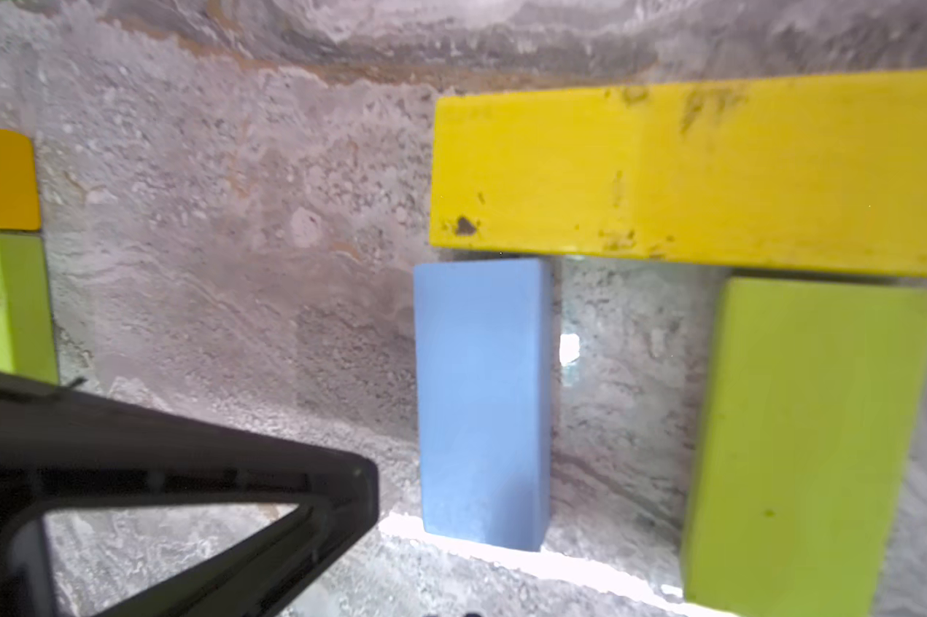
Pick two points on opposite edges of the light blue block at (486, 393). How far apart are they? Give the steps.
Physical span: about 5.9 cm
Opposite edges: (482, 261), (491, 543)
Span in pixels = sqrt((491 - 482)^2 + (543 - 261)^2) = 282 px
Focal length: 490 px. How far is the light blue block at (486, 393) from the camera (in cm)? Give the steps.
Distance = focal length * physical span / span in pixels = 490 * 5.9 / 282 = 10.3 cm
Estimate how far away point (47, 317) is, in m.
0.178
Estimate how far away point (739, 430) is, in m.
0.090
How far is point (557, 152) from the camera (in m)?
0.095
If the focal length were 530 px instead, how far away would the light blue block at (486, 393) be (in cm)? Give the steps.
Distance = focal length * physical span / span in pixels = 530 * 5.9 / 282 = 11.1 cm
